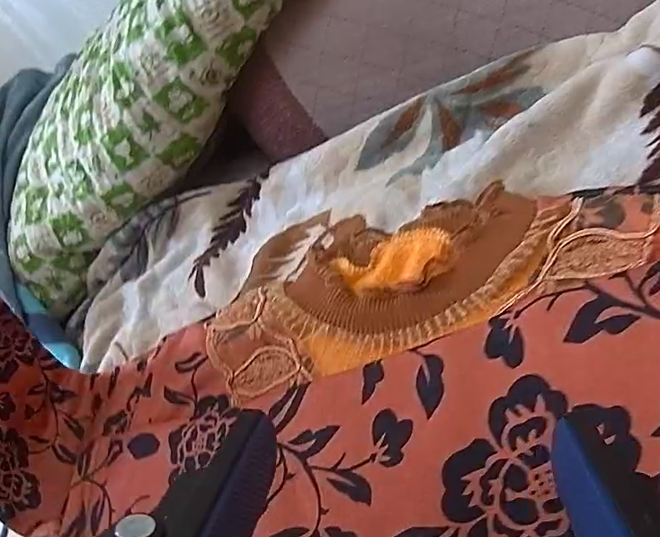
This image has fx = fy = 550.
Where in the image can you see an orange floral garment? Answer "absent" if you can't see it.
(503, 484)
At which pixel can you see the green checked pillow, and how far away, in inches? Answer "absent" if you can't see it.
(164, 69), 17.4 inches
